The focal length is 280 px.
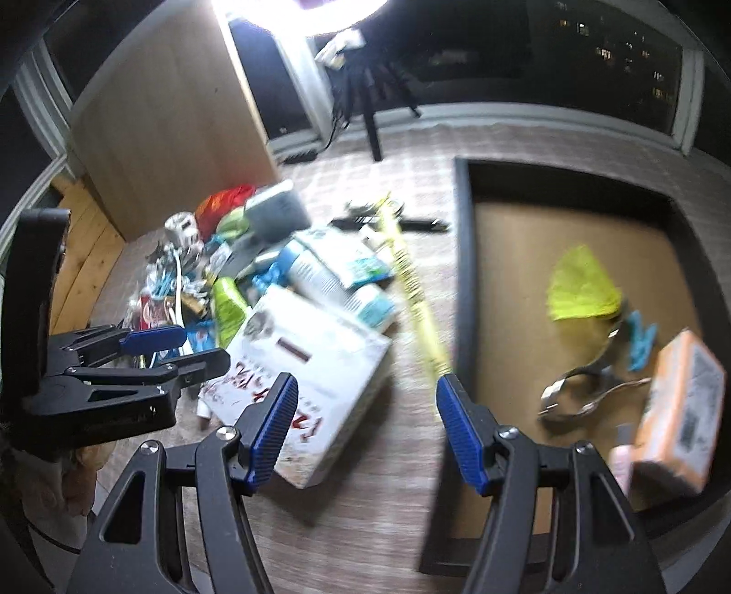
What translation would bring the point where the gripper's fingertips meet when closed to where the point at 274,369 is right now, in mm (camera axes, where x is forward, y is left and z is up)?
(53, 65, -9)

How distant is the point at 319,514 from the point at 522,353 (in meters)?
0.207

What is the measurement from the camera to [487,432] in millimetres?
76

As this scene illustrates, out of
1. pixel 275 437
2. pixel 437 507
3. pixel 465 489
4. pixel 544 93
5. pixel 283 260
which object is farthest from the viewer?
pixel 544 93

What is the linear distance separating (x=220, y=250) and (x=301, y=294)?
174 mm

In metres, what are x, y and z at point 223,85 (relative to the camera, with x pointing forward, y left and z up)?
(0.294, 0.224, 0.341)

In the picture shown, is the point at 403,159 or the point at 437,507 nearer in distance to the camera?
the point at 437,507

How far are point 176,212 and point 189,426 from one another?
0.472 m

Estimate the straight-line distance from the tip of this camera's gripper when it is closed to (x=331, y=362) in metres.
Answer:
0.054

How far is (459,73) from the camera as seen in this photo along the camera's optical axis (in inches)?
13.83

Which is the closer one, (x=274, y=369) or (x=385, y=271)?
(x=274, y=369)

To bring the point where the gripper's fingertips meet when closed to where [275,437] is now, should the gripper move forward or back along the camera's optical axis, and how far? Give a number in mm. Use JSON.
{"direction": "back", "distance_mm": 43}

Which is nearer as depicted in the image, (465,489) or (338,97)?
(465,489)

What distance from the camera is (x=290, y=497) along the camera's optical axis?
0.605 feet

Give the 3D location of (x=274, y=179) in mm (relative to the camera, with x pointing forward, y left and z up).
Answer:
(424, 156, 210)

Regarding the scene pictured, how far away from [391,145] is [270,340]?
379mm

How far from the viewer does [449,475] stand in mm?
137

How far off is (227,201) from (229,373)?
29.7cm

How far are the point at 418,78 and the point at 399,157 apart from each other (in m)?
0.183

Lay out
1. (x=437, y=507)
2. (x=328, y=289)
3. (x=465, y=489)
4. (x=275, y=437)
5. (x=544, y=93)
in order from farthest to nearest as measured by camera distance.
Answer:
(x=544, y=93), (x=328, y=289), (x=465, y=489), (x=437, y=507), (x=275, y=437)

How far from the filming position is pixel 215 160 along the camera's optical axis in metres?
0.397

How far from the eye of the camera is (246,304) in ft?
0.908

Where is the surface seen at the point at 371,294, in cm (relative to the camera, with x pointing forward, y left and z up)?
(24.1, -0.4, 0.8)

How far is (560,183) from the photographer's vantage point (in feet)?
0.750

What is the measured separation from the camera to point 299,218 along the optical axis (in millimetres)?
312

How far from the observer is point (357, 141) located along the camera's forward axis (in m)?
0.448

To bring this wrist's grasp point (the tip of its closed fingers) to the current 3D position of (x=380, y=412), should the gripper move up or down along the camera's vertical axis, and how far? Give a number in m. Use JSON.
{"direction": "down", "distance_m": 0.049}
